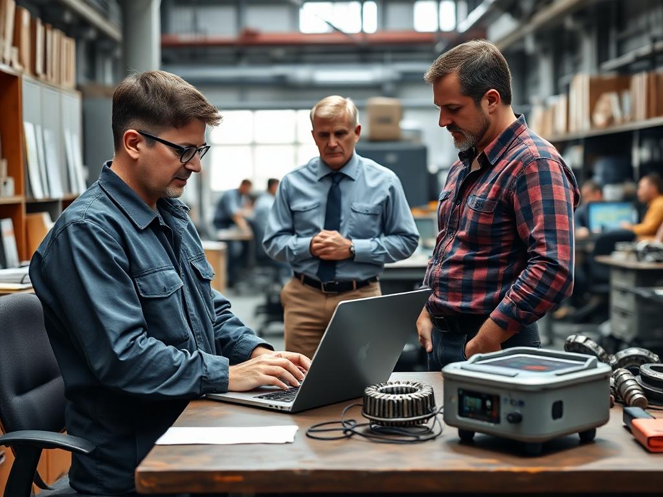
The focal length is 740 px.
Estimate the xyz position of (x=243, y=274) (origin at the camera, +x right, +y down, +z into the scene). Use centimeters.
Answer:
(-121, 35, 1016)

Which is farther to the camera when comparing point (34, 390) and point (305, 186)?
point (305, 186)

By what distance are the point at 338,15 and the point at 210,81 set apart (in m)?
2.27

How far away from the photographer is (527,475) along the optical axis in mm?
1062

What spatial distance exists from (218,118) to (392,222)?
4.72 ft

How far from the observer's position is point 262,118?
1344 cm

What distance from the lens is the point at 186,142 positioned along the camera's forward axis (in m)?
1.54

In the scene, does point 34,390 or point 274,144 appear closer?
point 34,390

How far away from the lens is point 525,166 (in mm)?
1771

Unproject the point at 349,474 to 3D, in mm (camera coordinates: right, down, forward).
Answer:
(26, 325, 1067)

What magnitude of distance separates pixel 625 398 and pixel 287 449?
2.25ft

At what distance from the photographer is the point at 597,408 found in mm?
1189

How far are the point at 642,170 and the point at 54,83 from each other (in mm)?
5174

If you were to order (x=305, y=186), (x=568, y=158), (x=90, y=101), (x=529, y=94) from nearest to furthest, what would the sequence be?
(x=305, y=186)
(x=90, y=101)
(x=568, y=158)
(x=529, y=94)

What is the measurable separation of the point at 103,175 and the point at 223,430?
2.02 ft

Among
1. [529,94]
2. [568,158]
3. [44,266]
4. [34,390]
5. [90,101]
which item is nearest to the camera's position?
[44,266]

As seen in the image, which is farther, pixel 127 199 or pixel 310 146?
pixel 310 146

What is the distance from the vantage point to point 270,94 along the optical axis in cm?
1283

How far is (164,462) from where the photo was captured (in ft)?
3.62

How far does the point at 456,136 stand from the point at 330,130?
0.94 m

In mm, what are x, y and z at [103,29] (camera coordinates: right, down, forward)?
(-2660, -2554, 8641)

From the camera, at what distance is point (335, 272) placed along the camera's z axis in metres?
2.86

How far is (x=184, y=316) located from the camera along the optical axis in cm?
158
